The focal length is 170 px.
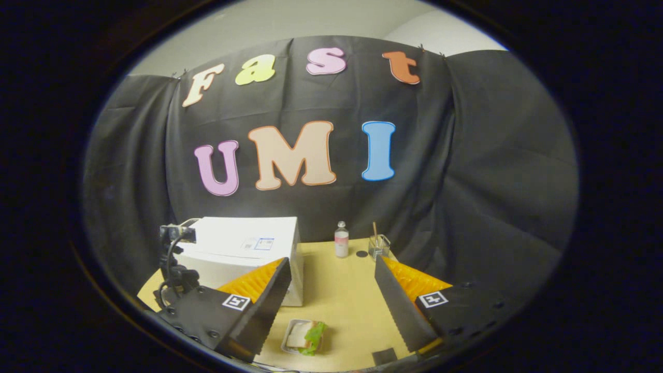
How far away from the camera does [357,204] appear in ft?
2.563

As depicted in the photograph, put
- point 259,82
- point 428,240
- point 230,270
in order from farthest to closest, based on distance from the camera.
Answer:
point 428,240
point 259,82
point 230,270

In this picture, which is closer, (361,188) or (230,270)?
(230,270)

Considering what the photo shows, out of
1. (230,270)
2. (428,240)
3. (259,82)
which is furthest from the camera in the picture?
(428,240)

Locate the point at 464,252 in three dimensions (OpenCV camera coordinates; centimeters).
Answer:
(70.3, 36.3, 60.4)

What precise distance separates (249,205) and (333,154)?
48.8 centimetres

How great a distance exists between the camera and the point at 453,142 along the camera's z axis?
2.188 feet

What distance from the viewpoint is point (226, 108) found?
0.587 meters

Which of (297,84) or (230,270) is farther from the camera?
(297,84)

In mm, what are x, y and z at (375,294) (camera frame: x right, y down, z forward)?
(158, 411, 462)

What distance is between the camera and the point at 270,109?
2.011 ft

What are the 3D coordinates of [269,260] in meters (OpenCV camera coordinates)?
(-0.147, 0.188, 0.349)

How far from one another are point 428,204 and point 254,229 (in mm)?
854

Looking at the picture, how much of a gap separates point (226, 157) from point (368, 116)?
68.5 cm

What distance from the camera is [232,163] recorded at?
67.7 cm

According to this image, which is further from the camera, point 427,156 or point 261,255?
point 427,156

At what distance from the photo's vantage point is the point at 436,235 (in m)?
0.825

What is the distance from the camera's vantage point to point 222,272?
32.7 centimetres

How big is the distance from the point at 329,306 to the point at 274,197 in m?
0.572

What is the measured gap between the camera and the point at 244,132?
636mm

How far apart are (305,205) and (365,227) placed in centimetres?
32.7

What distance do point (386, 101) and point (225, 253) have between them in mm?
886

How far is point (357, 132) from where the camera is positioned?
665 mm
